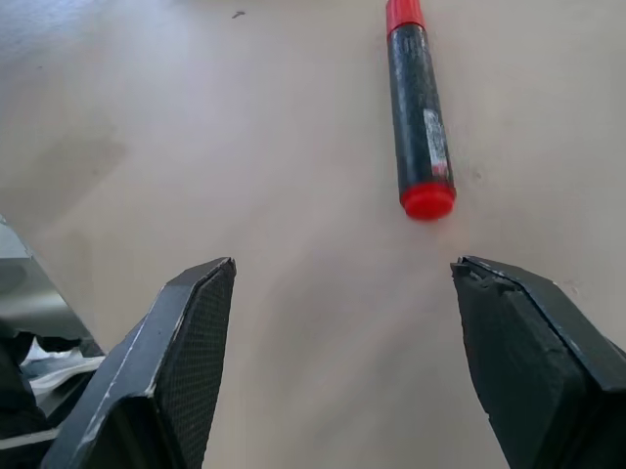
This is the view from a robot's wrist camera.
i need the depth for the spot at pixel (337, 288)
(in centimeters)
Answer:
The depth is 12.9cm.
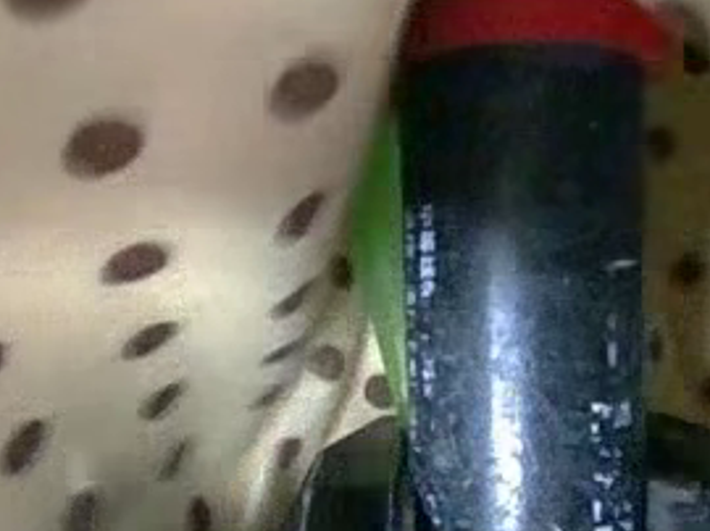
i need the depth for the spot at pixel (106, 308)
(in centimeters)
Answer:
The depth is 7.8cm.
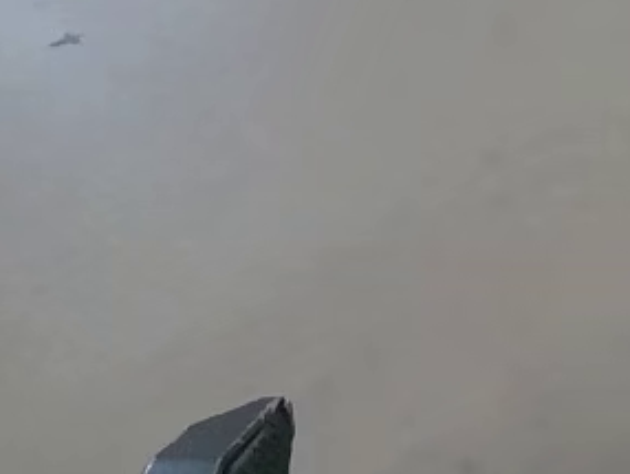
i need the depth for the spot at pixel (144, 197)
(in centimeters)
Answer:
The depth is 20.3cm.
